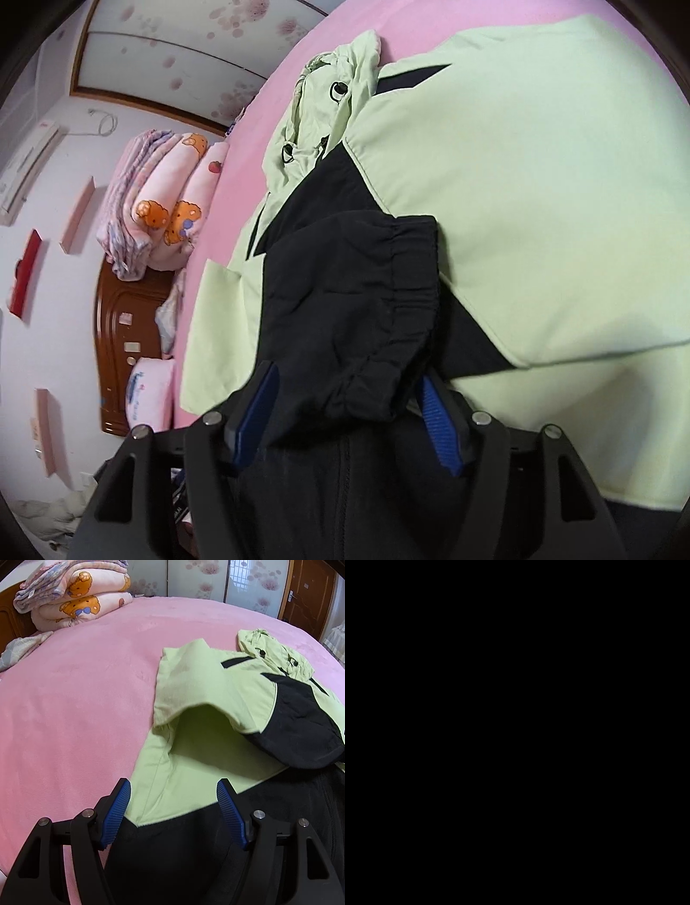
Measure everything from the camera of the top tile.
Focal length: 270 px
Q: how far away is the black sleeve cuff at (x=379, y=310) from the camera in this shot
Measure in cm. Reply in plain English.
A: The range from the camera to the black sleeve cuff at (x=379, y=310) is 13.3 cm.
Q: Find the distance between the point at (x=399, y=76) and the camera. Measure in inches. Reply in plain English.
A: In camera coordinates, the point at (x=399, y=76) has a depth of 6.6 in.
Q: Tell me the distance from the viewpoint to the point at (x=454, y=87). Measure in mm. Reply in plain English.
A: The point at (x=454, y=87) appears at a camera distance of 127 mm.
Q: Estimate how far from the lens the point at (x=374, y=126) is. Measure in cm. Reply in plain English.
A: Along the camera's viewing axis, the point at (x=374, y=126) is 18.1 cm out.
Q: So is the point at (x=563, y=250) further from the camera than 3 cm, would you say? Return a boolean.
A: True
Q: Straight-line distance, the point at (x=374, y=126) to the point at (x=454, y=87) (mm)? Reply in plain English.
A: The estimated distance from the point at (x=454, y=87) to the point at (x=374, y=126) is 75 mm.
